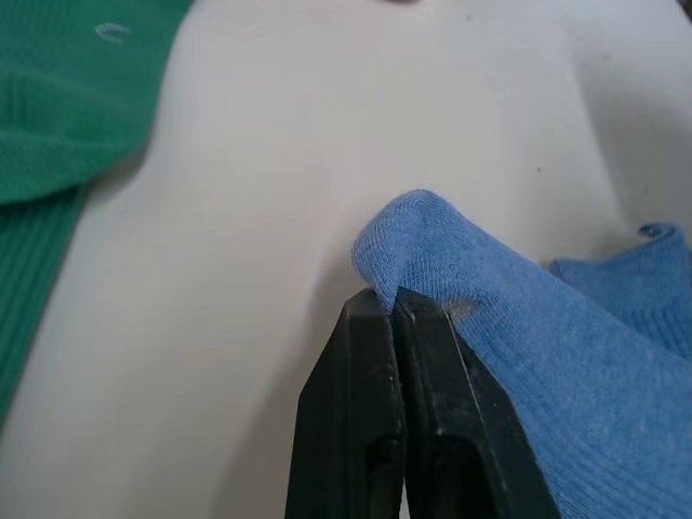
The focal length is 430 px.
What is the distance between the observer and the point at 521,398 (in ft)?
0.321

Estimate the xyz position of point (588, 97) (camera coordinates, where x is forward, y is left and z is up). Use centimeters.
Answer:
(25.9, -15.0, 9.8)

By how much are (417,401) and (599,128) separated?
24.1cm

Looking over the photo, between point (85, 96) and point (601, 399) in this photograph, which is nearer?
point (601, 399)

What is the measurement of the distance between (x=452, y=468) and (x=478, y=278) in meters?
0.056

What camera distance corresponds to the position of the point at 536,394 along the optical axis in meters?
0.098

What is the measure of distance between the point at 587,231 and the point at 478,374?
13.7 centimetres

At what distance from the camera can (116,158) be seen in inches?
4.98

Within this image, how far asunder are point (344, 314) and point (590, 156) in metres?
0.199

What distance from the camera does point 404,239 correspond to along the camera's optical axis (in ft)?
0.331

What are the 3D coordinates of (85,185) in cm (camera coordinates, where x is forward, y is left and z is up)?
(13.4, 8.2, 2.3)

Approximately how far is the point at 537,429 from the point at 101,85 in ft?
0.543

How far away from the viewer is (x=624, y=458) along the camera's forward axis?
3.73 inches

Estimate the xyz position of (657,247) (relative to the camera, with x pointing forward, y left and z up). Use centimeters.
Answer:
(14.3, -10.7, 0.4)

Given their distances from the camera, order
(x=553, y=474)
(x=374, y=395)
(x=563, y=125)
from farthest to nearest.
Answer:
(x=563, y=125), (x=553, y=474), (x=374, y=395)

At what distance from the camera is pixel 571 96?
10.07 inches

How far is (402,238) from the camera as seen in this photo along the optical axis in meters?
0.100

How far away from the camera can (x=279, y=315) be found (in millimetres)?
124

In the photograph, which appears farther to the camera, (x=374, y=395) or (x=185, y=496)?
(x=185, y=496)

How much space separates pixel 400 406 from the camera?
6.0cm

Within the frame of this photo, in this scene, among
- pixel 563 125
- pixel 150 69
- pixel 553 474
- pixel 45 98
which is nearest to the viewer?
pixel 553 474

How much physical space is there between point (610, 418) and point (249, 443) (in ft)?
0.283

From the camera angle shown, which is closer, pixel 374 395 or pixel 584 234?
pixel 374 395
